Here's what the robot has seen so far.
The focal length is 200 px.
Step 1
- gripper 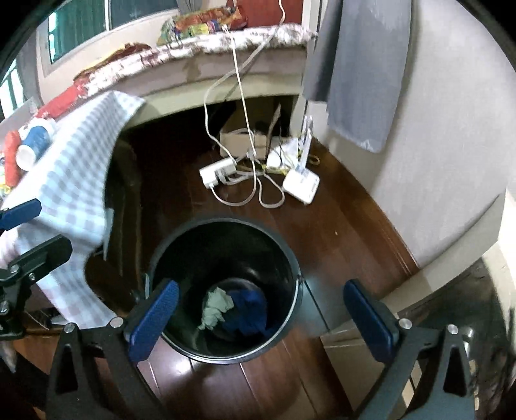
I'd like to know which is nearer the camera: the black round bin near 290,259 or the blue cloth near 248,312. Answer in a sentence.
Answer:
Between the black round bin near 290,259 and the blue cloth near 248,312, the one that comes first in depth is the black round bin.
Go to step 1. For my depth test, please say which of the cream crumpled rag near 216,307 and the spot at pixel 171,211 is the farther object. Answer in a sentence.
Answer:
Between the cream crumpled rag near 216,307 and the spot at pixel 171,211, the object deeper in the scene is the spot at pixel 171,211.
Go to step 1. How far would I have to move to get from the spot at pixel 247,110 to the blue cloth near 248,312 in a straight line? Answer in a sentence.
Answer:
A straight line from the spot at pixel 247,110 to the blue cloth near 248,312 would be 863 millimeters long.
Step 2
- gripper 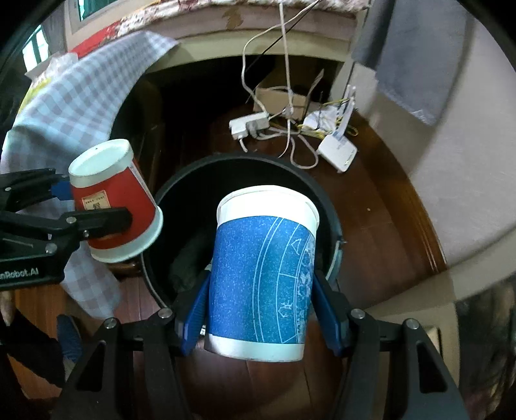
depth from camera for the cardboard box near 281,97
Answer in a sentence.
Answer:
The photo places the cardboard box near 281,97 at a depth of 614 millimeters.
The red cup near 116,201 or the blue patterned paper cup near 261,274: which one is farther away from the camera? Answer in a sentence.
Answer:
Between the red cup near 116,201 and the blue patterned paper cup near 261,274, the greater distance from the camera belongs to the red cup.
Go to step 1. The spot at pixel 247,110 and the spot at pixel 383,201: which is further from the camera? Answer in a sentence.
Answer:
Seen from the camera, of the spot at pixel 247,110 and the spot at pixel 383,201 the further one is the spot at pixel 247,110.
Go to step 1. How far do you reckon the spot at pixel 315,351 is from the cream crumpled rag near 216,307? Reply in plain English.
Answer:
Straight-line distance, the spot at pixel 315,351 to the cream crumpled rag near 216,307: 274 millimeters.
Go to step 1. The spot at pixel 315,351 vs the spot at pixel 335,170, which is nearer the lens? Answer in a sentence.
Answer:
In the comparison between the spot at pixel 315,351 and the spot at pixel 335,170, the closer to the camera is the spot at pixel 315,351.
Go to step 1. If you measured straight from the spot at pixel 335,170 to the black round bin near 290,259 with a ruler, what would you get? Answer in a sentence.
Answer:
The Euclidean distance from the spot at pixel 335,170 to the black round bin near 290,259 measures 563 millimeters.
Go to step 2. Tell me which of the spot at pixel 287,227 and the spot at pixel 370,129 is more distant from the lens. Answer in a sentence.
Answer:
Out of the spot at pixel 287,227 and the spot at pixel 370,129, the one further from the camera is the spot at pixel 370,129.
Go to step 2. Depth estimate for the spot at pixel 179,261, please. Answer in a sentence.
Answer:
The camera sees the spot at pixel 179,261 at a depth of 300 millimeters.
